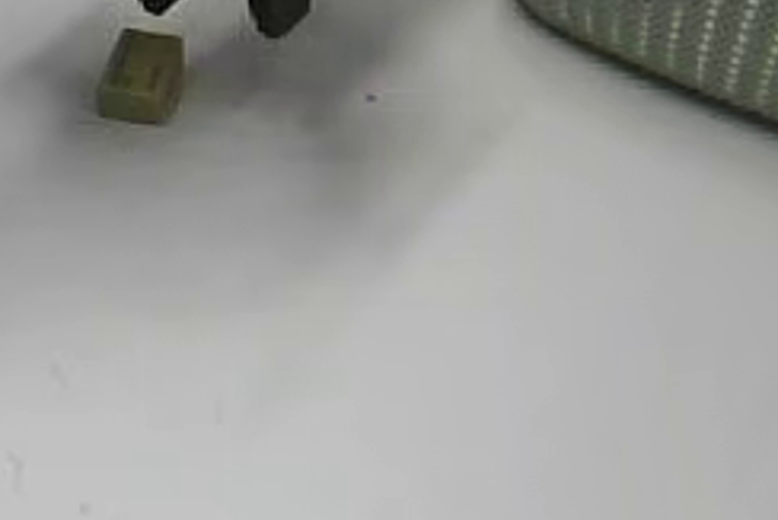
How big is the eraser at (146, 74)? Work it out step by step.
Physical span ~ 2.7 cm
Opposite edges: (100, 74), (183, 74)
Apparent span = 183 - 100 = 83 px
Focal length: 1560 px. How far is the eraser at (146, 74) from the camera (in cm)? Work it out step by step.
Depth = focal length * physical span / apparent span = 1560 * 2.7 / 83 = 50.7 cm
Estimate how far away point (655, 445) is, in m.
0.430
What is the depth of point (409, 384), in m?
0.442
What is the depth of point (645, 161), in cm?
50.3
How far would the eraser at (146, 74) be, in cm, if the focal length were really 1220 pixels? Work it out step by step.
Depth = focal length * physical span / apparent span = 1220 * 2.7 / 83 = 39.7 cm
